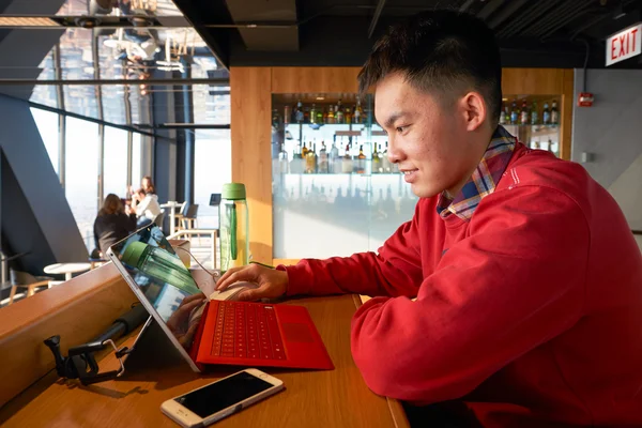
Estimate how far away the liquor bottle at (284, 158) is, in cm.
463.3
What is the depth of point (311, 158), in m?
4.676
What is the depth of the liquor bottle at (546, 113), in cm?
475.4
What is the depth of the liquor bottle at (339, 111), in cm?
476.8
